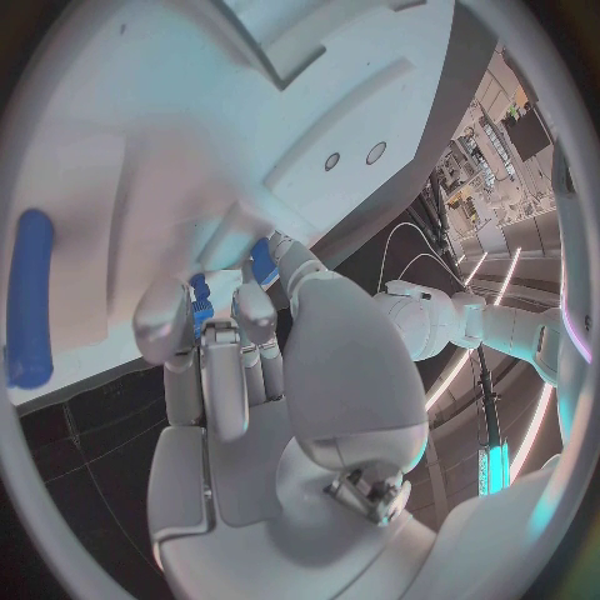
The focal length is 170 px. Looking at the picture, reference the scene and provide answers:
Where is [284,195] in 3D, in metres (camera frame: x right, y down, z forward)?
(-0.007, -0.056, 0.106)

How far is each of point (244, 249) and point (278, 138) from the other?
0.246 ft

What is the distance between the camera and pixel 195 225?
0.282 ft

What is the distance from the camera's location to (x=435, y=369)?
1.04 m

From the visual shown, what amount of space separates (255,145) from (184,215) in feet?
0.15

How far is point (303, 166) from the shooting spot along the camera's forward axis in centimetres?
9.1

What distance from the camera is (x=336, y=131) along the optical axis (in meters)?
0.08

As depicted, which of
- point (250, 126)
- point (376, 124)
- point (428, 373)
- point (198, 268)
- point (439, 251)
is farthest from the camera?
point (428, 373)

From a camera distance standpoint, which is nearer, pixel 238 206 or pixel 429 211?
pixel 238 206

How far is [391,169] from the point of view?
163mm

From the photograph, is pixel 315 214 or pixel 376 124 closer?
pixel 376 124

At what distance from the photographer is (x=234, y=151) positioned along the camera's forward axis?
6.5 centimetres

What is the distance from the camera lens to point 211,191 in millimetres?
75

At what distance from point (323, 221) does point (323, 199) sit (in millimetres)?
43

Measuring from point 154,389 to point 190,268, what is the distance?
0.77 metres

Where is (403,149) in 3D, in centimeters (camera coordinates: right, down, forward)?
(11.8, -13.1, 13.3)

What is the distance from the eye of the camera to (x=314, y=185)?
0.11m
